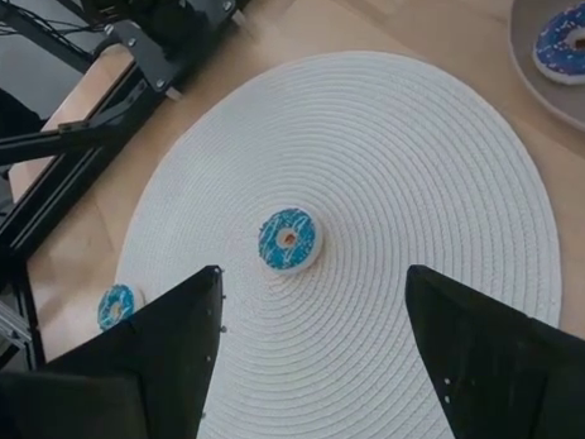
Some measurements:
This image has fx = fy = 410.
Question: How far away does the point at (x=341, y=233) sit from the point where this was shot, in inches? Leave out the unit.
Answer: 12

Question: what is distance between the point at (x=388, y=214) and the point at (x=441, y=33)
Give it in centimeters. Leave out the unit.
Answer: 14

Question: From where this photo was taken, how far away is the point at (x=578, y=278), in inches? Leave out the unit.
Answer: 9

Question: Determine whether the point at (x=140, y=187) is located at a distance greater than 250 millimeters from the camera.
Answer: Yes.

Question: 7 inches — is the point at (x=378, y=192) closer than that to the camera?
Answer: No.

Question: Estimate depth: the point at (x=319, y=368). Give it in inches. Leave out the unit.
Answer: 11

